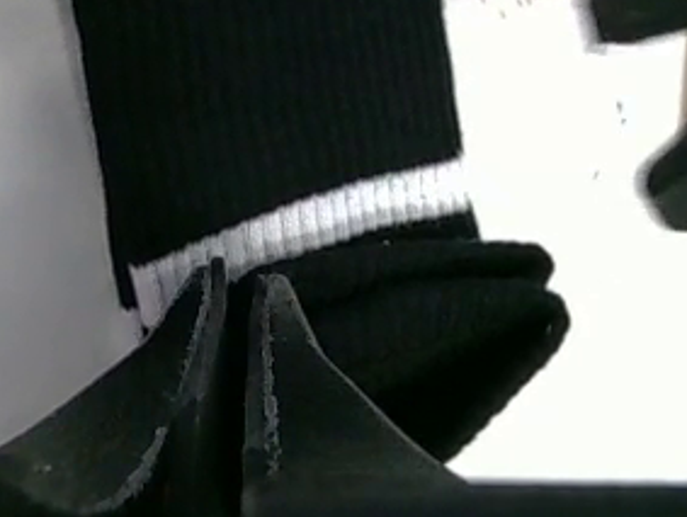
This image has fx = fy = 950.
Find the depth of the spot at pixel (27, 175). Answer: 13.8 centimeters
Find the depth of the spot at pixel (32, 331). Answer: 14.3 centimeters
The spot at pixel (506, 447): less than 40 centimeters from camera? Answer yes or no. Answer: yes
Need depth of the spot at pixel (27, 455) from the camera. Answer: 7.7 centimeters
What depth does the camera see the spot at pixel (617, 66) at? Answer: 21.7 centimeters
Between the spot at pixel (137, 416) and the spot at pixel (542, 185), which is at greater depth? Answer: the spot at pixel (542, 185)
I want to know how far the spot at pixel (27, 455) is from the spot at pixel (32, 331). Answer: 6.9 centimeters
